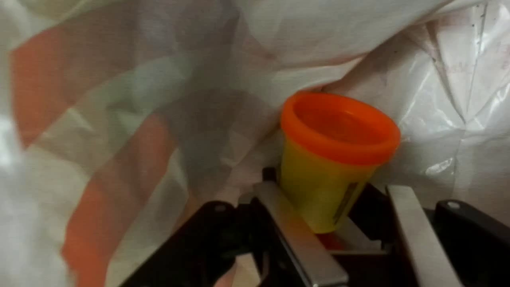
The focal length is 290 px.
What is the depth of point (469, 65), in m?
0.13
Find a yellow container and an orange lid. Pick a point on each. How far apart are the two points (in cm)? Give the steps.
Yellow container: pixel (348, 156), depth ≈ 10.6 cm
Orange lid: pixel (344, 130), depth ≈ 13.2 cm
Offset across the image ≈ 1.2 cm
Depth offset = 13.2 - 10.6 = 2.6 cm
Total distance = √(offset across the image² + depth offset²) = √(1.2² + 2.6²) = 2.9 cm
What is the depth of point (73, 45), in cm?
11.4
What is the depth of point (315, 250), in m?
0.08
